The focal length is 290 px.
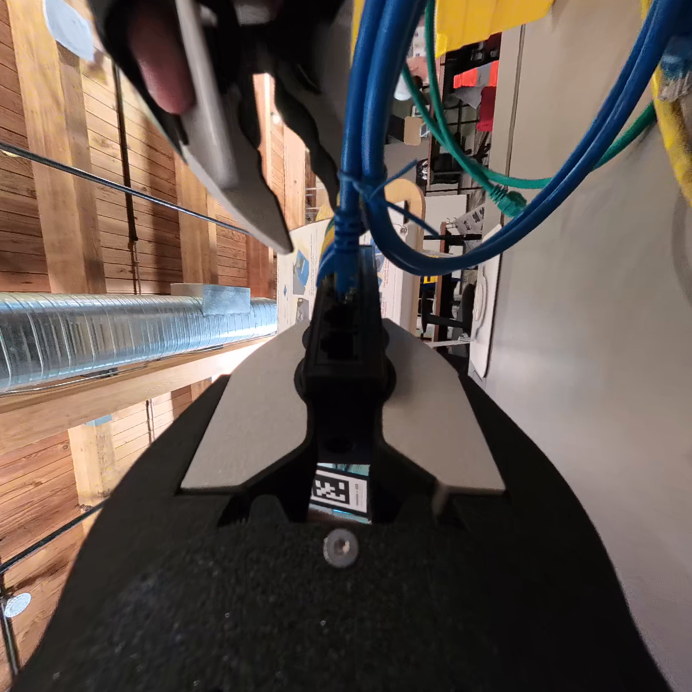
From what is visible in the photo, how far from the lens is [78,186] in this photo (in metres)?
1.958

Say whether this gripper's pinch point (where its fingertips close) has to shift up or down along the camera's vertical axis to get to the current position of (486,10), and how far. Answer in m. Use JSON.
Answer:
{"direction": "up", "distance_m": 0.297}

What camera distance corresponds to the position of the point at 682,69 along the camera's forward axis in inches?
4.15

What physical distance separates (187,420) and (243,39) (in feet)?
0.536

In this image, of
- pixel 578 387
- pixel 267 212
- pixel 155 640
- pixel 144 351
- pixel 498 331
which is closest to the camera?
pixel 155 640

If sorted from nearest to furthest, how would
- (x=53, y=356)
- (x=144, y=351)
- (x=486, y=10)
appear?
(x=486, y=10)
(x=53, y=356)
(x=144, y=351)

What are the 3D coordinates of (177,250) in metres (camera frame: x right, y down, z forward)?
(-1.868, -1.058, 3.211)

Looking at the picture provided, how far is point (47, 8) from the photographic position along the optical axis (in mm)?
1698

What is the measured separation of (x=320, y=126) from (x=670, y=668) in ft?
0.815

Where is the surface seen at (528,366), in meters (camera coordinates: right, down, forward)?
(0.166, 0.018, 0.264)

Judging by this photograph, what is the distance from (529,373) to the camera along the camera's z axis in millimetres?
262

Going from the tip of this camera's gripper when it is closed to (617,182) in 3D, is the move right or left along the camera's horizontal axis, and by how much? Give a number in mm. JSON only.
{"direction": "right", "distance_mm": 147}

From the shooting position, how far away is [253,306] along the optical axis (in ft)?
10.547

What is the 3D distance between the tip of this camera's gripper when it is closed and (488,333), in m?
0.349

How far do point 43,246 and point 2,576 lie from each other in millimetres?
2296

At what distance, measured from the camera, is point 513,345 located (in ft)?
1.035

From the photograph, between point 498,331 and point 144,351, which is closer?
point 498,331

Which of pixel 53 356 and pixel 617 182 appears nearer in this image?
pixel 617 182

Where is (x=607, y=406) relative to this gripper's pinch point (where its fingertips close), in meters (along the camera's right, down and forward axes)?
(0.137, 0.041, 0.007)

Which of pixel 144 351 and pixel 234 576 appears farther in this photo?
pixel 144 351

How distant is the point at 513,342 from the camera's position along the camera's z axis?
1.038 feet

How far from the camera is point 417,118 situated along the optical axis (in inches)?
149.45

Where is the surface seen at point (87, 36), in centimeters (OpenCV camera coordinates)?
(-169.6, -202.6, 190.4)

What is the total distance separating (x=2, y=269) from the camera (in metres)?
1.895

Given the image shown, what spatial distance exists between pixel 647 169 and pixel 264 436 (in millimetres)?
201

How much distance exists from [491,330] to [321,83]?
0.378 m

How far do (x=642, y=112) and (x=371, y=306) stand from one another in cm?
16.2
